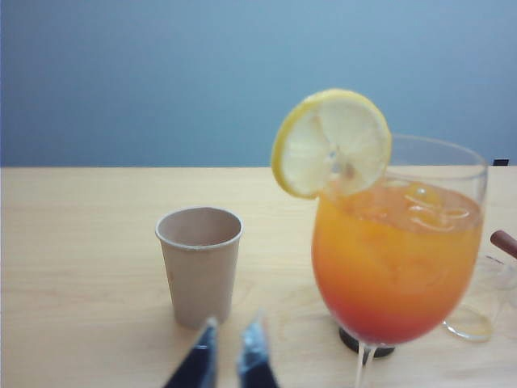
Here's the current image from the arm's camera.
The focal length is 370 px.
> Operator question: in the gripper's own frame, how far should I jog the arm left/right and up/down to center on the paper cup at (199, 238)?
2.2 inches left; 5.1 inches down.
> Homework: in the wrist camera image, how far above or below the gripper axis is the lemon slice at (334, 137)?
0.8 inches up.
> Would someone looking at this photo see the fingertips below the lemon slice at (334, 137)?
Yes.
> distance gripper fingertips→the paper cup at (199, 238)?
Approximately 10.5 inches.
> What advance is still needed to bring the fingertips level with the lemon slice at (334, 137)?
Approximately 3.9 inches.
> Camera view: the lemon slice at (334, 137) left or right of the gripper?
Right.
